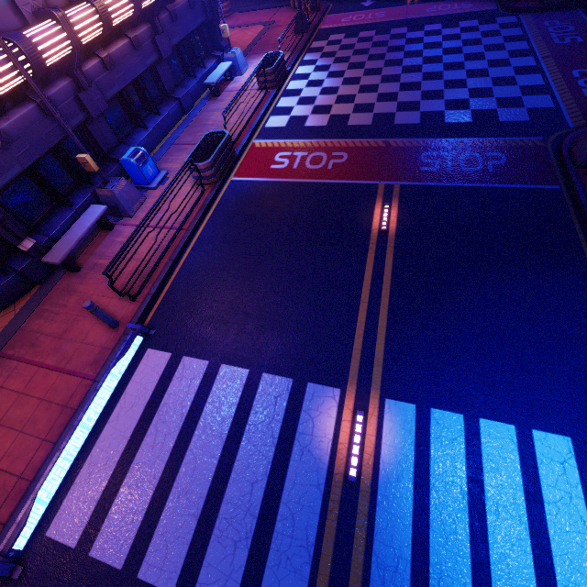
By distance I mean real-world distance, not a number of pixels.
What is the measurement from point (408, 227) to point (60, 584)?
34.6 feet

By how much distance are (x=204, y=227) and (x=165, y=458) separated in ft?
22.1

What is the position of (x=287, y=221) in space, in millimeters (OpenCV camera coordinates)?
(-189, -2281, 9297)

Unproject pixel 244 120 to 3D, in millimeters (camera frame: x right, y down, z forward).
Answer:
(-2207, -7777, 13203)

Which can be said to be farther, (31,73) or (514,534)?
(31,73)

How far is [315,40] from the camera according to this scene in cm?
1823

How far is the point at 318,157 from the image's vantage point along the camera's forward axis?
36.2 ft

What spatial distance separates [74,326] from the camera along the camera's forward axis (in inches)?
312

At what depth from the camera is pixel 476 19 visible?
1631 centimetres

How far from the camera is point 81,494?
18.8 ft

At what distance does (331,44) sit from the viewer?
17484 mm

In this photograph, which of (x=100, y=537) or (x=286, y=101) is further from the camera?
(x=286, y=101)

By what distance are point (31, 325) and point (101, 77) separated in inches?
342

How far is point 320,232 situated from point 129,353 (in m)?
6.09

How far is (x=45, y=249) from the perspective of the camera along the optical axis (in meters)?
8.94

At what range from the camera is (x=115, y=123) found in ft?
38.5

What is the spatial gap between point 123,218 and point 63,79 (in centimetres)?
438

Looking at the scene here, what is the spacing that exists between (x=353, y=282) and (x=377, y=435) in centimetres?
362

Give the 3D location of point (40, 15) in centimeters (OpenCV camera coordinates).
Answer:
(-689, -759, 801)

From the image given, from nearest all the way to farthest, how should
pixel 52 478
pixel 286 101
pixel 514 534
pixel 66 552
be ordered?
pixel 514 534
pixel 66 552
pixel 52 478
pixel 286 101

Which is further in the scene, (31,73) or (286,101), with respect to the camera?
(286,101)

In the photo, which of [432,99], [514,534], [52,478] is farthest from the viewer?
[432,99]

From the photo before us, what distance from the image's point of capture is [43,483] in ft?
19.0
